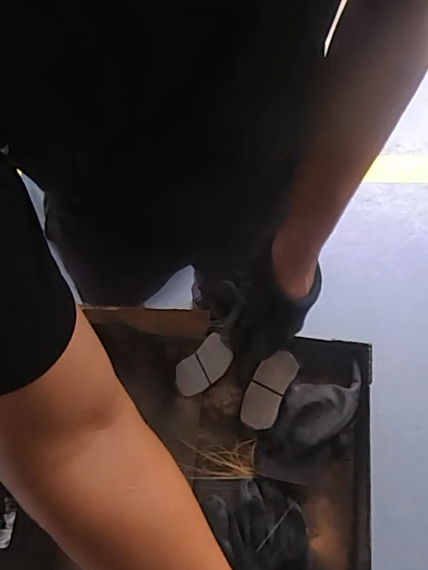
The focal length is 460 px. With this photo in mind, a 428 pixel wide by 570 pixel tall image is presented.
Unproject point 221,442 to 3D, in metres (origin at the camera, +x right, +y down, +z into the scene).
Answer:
(0.009, 0.191, 0.556)

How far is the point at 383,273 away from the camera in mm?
1435

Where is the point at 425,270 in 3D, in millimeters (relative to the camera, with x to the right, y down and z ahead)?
(673, -46, 1460)

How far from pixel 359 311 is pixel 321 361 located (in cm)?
87.7

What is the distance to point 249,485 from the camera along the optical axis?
0.536 metres

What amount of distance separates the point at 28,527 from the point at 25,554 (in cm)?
2.7

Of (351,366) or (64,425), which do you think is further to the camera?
(351,366)

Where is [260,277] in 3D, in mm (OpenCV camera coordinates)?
(44, -7, 434)

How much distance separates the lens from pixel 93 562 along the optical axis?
11.43 inches

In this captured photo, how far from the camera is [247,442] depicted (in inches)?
21.84

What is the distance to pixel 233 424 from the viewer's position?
0.563m

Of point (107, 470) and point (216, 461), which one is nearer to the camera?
point (107, 470)

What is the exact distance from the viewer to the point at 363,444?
53.5cm

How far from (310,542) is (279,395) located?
166mm

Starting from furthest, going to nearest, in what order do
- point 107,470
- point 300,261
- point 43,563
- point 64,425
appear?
point 43,563 > point 300,261 > point 107,470 > point 64,425

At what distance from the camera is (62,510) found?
276 mm

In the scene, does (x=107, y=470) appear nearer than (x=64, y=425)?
No

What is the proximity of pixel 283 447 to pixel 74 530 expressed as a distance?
0.311 meters

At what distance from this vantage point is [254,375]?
56.6cm

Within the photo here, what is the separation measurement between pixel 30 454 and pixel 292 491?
0.365 m

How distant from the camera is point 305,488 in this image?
0.538 metres

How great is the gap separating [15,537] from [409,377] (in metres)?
1.154

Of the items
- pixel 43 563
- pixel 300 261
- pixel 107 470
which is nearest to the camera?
pixel 107 470
